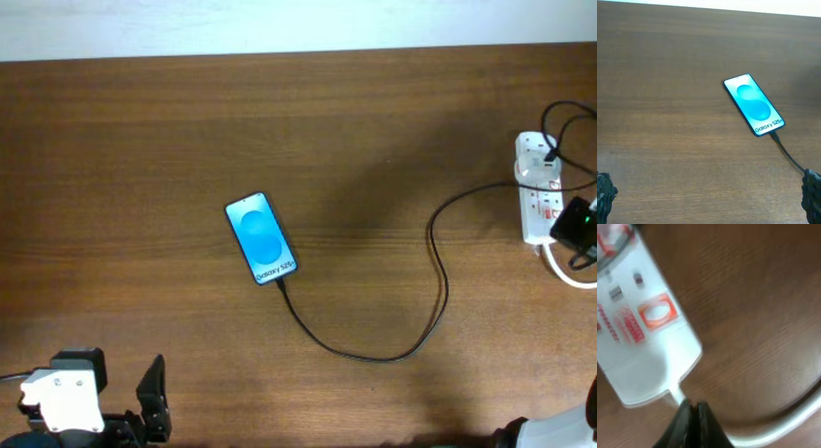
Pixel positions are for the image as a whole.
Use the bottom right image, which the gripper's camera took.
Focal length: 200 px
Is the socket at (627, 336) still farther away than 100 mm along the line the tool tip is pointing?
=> No
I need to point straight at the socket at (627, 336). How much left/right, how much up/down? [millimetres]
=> Jog 46 mm to the left and 15 mm up.
